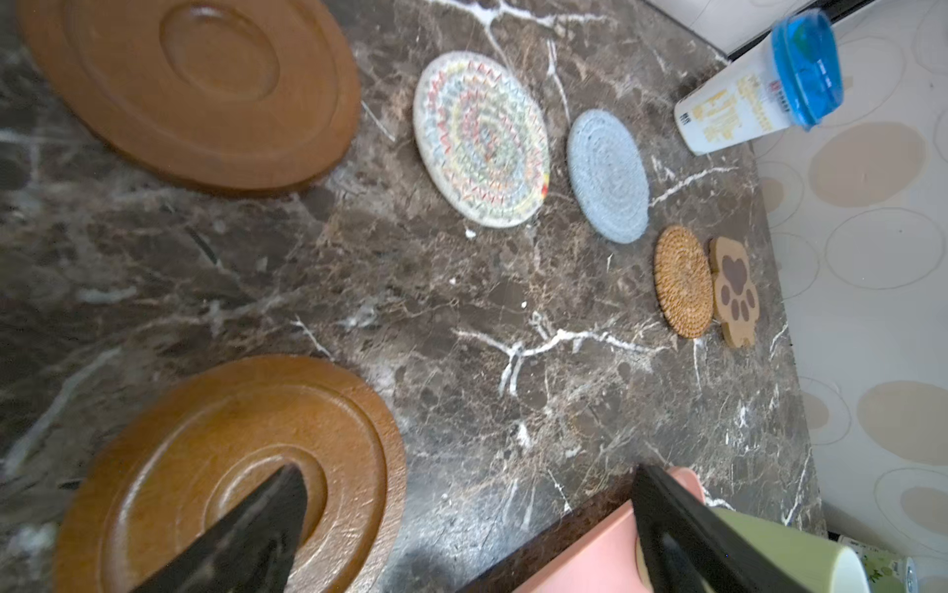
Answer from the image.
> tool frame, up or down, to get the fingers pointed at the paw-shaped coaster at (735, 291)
down
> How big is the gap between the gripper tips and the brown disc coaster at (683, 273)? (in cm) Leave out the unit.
32.6
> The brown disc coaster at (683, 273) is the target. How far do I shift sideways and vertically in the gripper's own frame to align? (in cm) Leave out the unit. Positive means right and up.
21.5, -4.1
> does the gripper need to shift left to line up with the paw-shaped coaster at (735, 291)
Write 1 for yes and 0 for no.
0
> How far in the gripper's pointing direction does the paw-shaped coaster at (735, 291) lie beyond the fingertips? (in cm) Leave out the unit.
28.4
